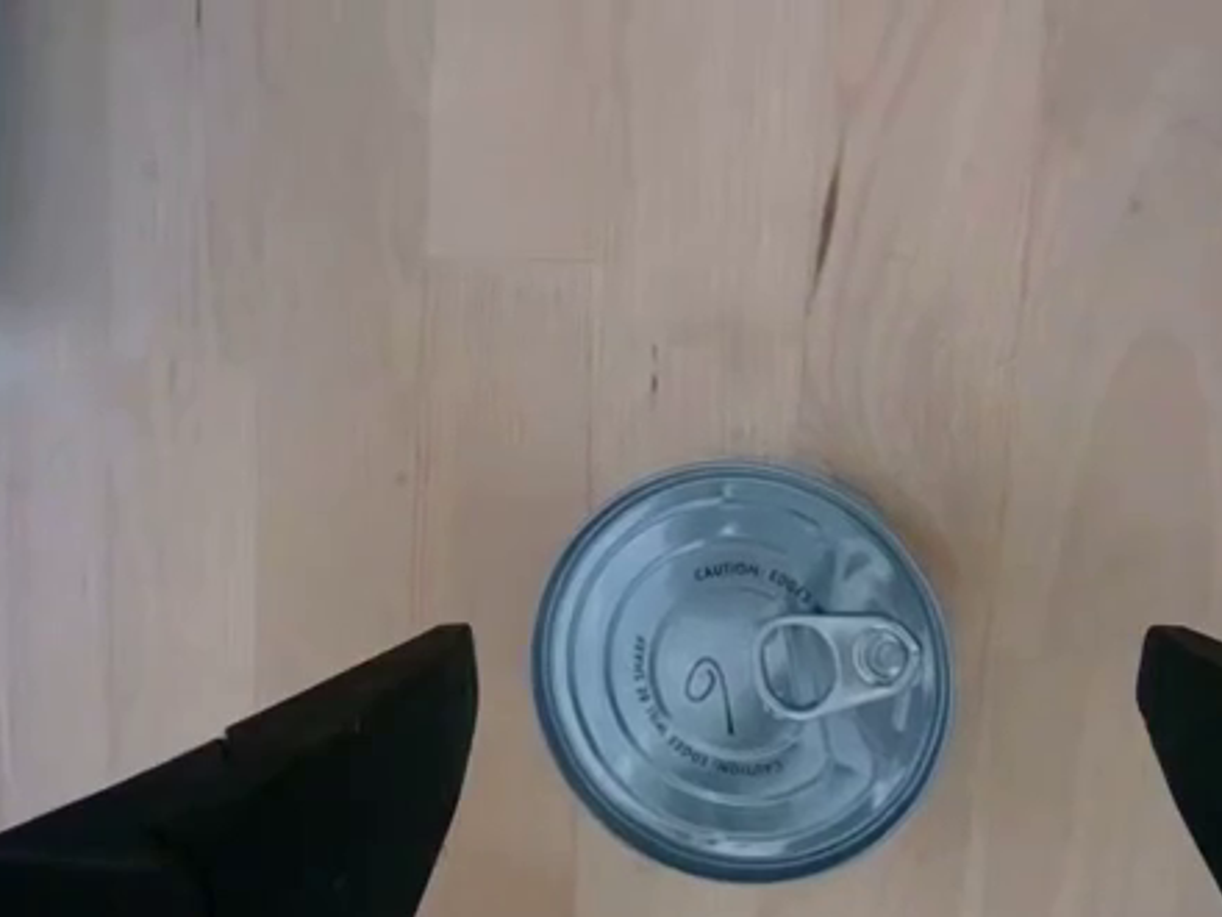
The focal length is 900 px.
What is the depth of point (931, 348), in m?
0.203
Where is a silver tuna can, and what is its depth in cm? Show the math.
Position in the image: (742, 671)
Opposite edges: (531, 672), (951, 672)
Size in the image = 951 - 531 = 420 px
True size ≈ 8.1 cm
Distance from the camera = focal length × true size / size in the image = 900 × 8.1 / 420 = 17.4 cm
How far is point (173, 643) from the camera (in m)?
0.244
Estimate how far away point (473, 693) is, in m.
0.107
